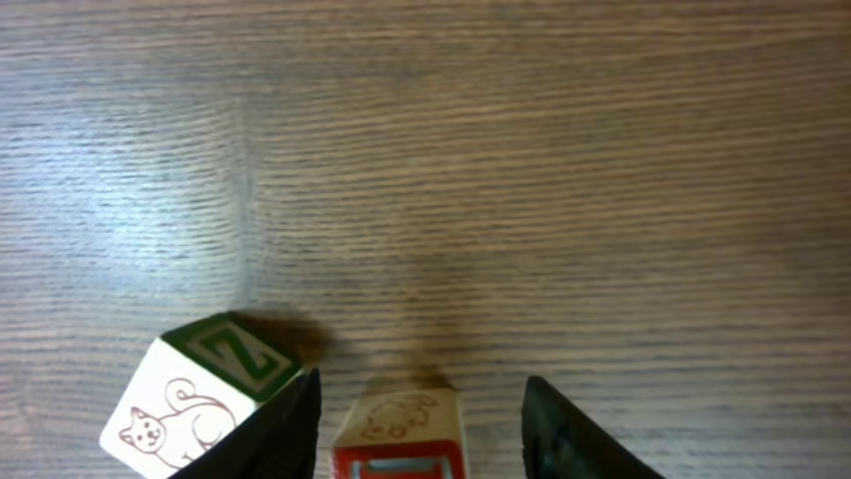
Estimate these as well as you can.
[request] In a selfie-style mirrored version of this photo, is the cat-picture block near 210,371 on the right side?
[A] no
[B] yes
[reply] [B] yes
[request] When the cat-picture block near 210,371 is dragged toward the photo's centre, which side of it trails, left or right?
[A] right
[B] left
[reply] [B] left
